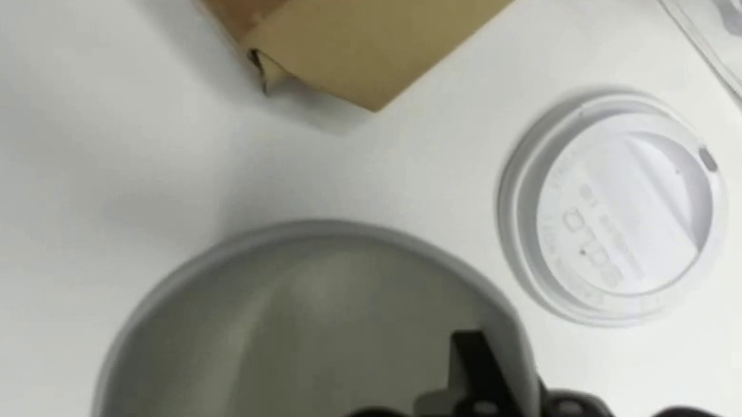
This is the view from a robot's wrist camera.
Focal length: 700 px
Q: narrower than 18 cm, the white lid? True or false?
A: True
